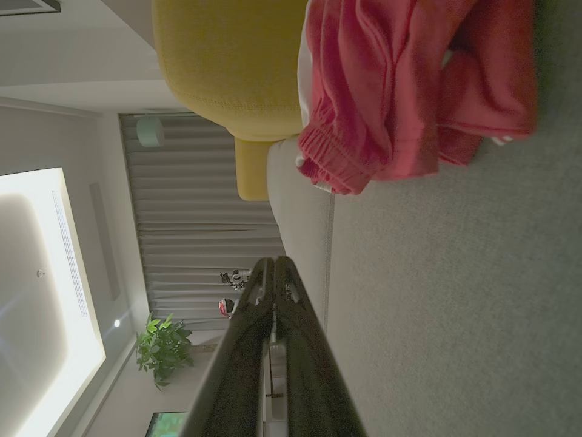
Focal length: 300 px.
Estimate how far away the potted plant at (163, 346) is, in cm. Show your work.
Actual size ≈ 74.2 cm
Opposite edges: (161, 321), (167, 385)
Size in the image = √((167 − 161)² + (385 − 321)²) = 64 px
Depth = focal length × actual size / size in the image = 300 × 74.2 / 64 = 347.8 cm
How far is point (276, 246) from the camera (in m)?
4.120
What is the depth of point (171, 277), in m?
4.238
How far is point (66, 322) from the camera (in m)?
2.873
